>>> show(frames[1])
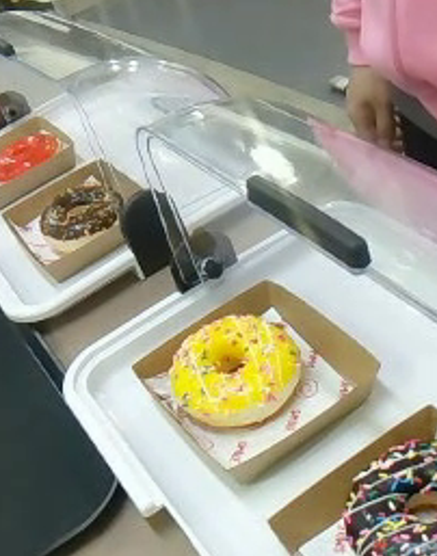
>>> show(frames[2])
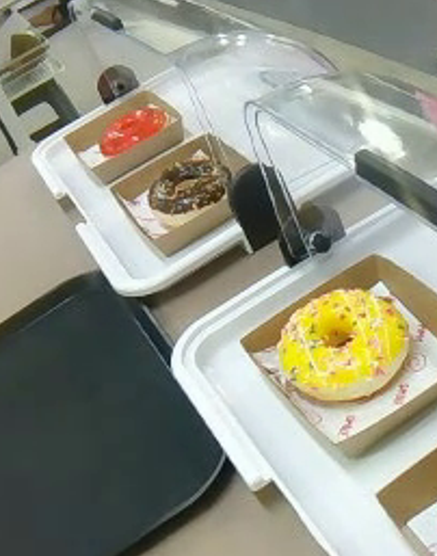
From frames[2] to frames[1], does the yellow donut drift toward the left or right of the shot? left
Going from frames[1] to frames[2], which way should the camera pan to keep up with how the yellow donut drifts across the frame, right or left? right
